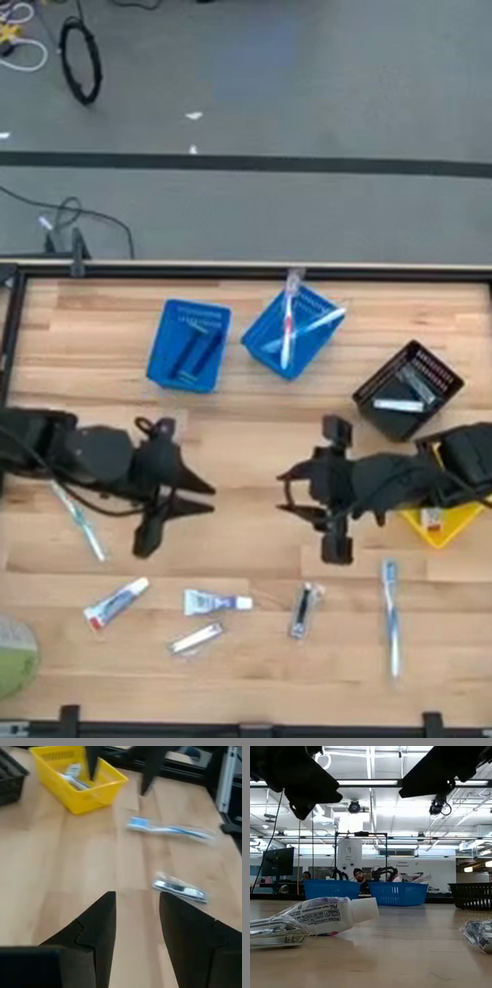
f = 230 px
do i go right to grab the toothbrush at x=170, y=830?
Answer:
Yes
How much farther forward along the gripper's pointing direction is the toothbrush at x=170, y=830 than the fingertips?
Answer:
Approximately 31.4 cm
